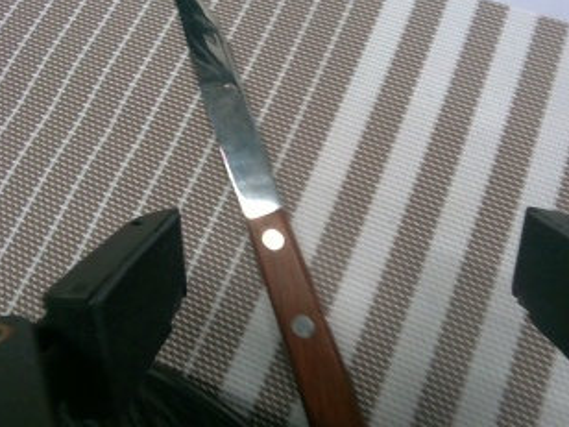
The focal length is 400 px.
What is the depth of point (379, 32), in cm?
15.1
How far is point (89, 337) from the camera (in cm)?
6.1
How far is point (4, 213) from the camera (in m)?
0.139
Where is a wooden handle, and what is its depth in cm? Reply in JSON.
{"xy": [324, 385], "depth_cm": 11.6}
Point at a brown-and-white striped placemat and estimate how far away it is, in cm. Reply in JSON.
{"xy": [455, 109], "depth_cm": 14.2}
